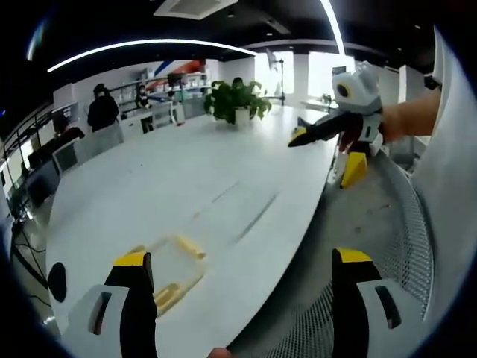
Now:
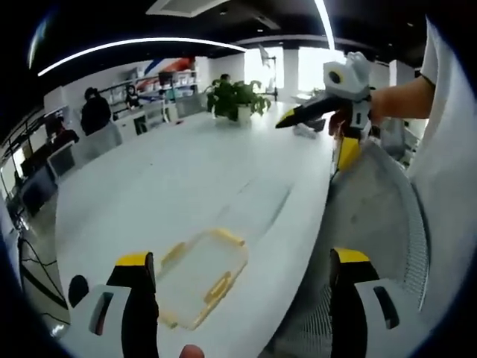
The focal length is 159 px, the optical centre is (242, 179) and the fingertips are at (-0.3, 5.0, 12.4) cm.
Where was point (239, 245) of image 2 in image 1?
[198, 257]
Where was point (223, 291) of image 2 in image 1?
[169, 302]
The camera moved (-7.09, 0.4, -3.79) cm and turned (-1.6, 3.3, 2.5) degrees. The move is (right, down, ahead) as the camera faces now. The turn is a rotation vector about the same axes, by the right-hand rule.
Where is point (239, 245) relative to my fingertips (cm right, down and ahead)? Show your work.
In image 1: (198, 257)
Lens distortion: too large to triangulate
Estimated depth ≈ 26.1 cm
Right of the camera ≈ -0.5 cm
Down from the camera ≈ 11.4 cm
From the fingertips = (right, down, depth) − fingertips = (-0.5, 11.4, 26.1) − (-0.3, 5.0, 12.4) = (-0.2, 6.4, 13.7) cm
Between the fingers? no
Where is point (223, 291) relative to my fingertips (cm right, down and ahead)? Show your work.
In image 1: (169, 302)
Lens distortion: too large to triangulate
Estimated depth ≈ 18.8 cm
Right of the camera ≈ -2.8 cm
Down from the camera ≈ 16.4 cm
From the fingertips = (right, down, depth) − fingertips = (-2.8, 16.4, 18.8) − (-0.3, 5.0, 12.4) = (-2.5, 11.4, 6.4) cm
Between the fingers? no
